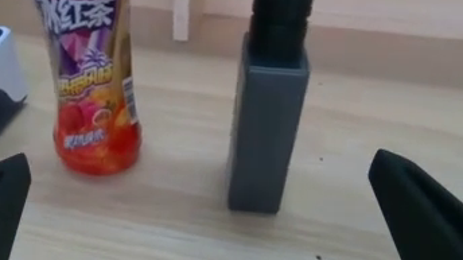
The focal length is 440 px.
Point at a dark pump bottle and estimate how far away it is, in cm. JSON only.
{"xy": [275, 63], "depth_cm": 23.1}
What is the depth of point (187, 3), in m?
0.500
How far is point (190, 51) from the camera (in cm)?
49.9
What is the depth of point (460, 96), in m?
0.428
